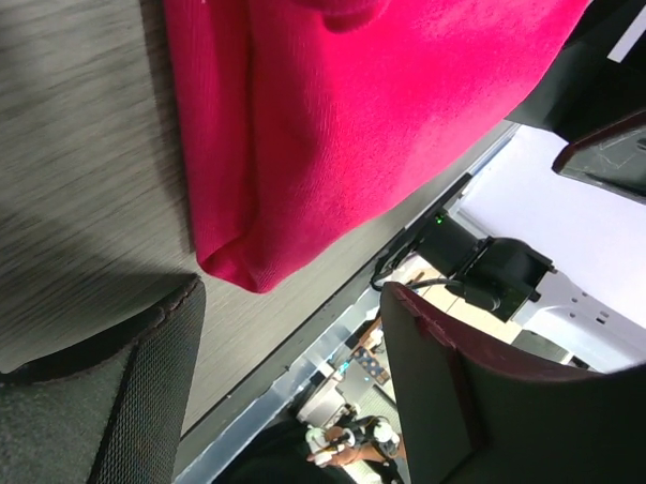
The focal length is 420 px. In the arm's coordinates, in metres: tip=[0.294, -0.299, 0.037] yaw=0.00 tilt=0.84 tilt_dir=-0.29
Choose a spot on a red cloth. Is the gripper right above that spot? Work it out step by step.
Red cloth: at (332, 87)
Spot straight below the gripper: (246, 238)
Offset right in the picture ≈ 0.011 m
Offset up in the picture ≈ 0.083 m
Picture right, in the arm's axes = (cos(yaw), sin(yaw)) = (cos(0.00), sin(0.00)) = (1.000, 0.000)
Picture up, in the arm's axes = (-sin(yaw), cos(yaw)) = (0.000, 1.000)
Move = offset right · picture right + offset up · picture up = 0.011 · (1.000, 0.000) + 0.083 · (0.000, 1.000) = (0.011, 0.083) m
Goal = tip + move = (0.294, -0.299) + (0.011, 0.083) = (0.305, -0.216) m
Distance to move = √(0.011² + 0.083²) = 0.084 m
Lined up (within 0.02 m)? 0.084 ≥ 0.02, so no
